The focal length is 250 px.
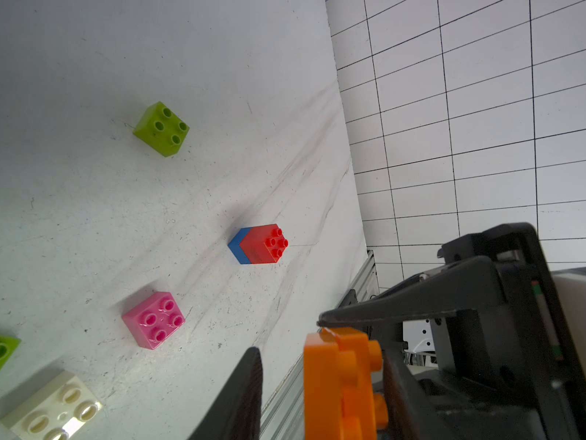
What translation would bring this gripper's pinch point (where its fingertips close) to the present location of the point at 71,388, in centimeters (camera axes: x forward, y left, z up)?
(8.4, 15.2, -4.9)

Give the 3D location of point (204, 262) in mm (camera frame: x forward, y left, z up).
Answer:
(287, 94, -44)

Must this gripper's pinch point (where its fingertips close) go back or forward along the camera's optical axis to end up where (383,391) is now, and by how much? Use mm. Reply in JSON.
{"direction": "back", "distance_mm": 24}

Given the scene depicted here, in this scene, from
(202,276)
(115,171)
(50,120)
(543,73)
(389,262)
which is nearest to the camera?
(50,120)

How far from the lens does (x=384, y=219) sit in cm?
71.3

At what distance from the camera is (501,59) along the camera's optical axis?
487 mm

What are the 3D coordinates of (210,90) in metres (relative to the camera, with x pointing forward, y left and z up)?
(0.312, 0.095, 0.145)

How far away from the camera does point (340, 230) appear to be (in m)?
0.591

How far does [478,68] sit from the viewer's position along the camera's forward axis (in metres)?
0.513

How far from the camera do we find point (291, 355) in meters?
0.397

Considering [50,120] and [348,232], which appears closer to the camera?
[50,120]

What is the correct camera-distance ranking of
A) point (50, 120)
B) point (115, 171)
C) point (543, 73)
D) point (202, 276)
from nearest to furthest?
point (50, 120), point (115, 171), point (202, 276), point (543, 73)

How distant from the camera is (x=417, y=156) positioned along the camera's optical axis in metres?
0.626

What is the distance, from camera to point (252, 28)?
0.384 meters

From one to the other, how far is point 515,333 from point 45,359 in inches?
10.80

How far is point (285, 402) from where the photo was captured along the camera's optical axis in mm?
376

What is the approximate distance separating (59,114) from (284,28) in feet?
1.276

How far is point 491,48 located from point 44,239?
2.531 feet

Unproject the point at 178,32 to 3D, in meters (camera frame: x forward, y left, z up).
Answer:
(0.285, 0.120, 0.189)

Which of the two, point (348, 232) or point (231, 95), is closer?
point (231, 95)

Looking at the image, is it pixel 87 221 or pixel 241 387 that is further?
pixel 87 221

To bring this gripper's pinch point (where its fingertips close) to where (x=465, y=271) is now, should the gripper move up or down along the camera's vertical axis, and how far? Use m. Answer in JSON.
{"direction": "up", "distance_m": 0.029}

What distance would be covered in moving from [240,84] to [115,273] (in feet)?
0.864

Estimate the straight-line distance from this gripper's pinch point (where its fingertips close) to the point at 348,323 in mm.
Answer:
24

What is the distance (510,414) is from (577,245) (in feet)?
2.283

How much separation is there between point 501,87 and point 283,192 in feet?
1.787

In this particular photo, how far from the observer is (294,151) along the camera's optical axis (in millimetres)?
454
